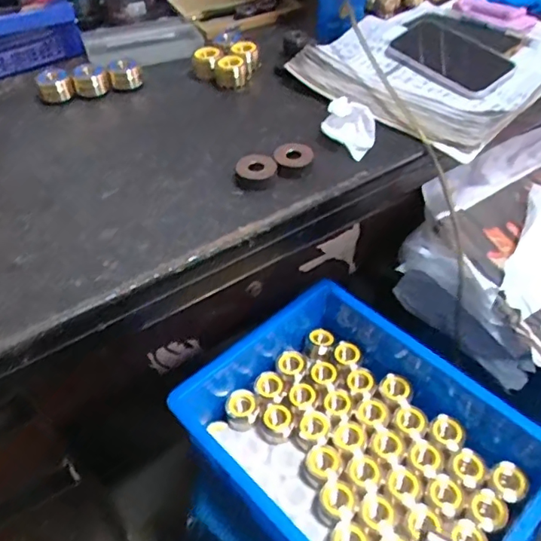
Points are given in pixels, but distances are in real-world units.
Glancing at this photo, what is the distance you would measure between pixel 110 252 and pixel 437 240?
0.400 meters

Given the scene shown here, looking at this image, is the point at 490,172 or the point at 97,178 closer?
the point at 97,178

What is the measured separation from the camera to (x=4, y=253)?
43.9 cm

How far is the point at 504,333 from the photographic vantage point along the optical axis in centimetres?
60.1

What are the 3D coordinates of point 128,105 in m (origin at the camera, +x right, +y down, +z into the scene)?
(-0.173, -0.202, 0.623)

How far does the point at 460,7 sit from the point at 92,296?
0.619 meters

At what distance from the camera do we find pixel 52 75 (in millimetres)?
608

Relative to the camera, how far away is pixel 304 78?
0.619 m

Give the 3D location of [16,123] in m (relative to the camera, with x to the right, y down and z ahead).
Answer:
(-0.303, -0.176, 0.610)

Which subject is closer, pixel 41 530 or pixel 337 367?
pixel 337 367

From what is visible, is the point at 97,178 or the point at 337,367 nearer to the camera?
the point at 97,178

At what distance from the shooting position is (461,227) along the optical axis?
60.9cm

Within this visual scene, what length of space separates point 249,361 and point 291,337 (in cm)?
6.9

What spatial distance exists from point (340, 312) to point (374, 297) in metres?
0.465

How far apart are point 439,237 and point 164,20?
519 mm

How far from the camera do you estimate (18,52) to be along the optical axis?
2.142 ft

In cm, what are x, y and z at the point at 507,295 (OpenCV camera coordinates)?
(26.8, 2.9, 57.8)

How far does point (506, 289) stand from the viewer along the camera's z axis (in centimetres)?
57.7

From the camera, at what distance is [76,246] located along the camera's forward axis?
1.451 feet

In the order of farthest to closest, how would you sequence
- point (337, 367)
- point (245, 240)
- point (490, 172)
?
point (490, 172), point (337, 367), point (245, 240)

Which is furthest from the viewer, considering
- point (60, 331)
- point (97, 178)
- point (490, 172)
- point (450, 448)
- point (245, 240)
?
point (490, 172)

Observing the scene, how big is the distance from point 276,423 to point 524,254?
0.361m

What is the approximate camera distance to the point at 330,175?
513 millimetres
